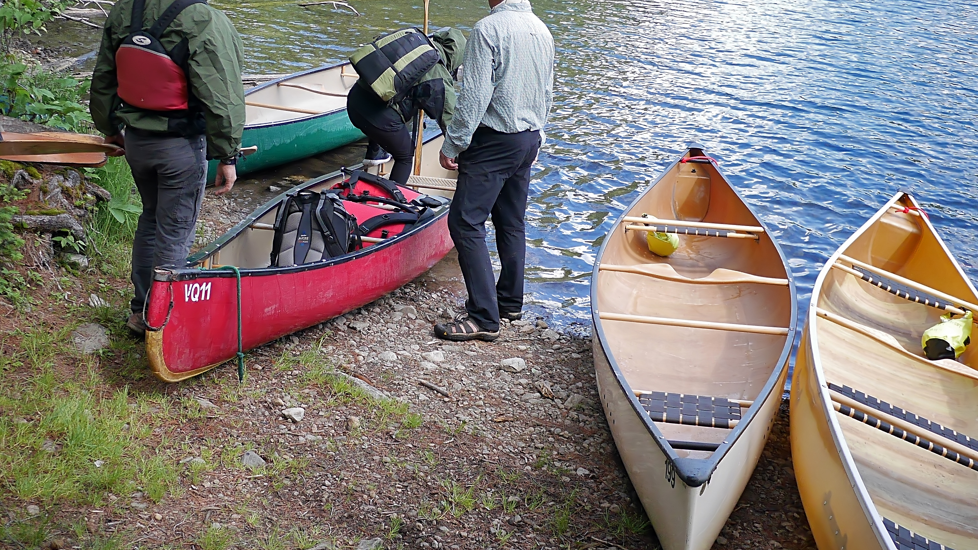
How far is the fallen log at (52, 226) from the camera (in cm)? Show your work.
Endpoints: (11, 219), (84, 231)
Physical span: about 27.0 cm
Span in the image = sqrt((84 - 11)^2 + (231 - 219)^2) = 74 px
Focal length: about 1230 px
Distance from the camera = focal length * physical span / span in the image = 1230 * 27.0 / 74 = 448.8 cm
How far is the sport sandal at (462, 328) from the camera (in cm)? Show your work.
Endpoints: (433, 329), (498, 330)
Physical span: about 30.3 cm
Span in the image = sqrt((498 - 433)^2 + (330 - 329)^2) = 65 px
Distance from the camera = focal length * physical span / span in the image = 1230 * 30.3 / 65 = 573.4 cm
